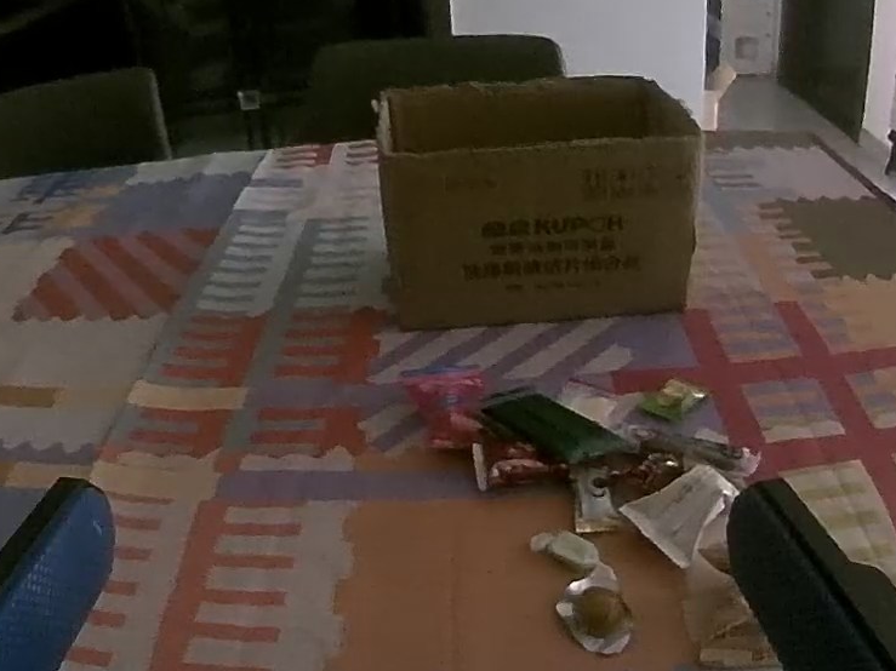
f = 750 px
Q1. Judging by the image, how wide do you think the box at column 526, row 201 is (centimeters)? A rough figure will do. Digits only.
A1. 23

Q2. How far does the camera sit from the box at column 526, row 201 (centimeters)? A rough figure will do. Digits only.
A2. 52

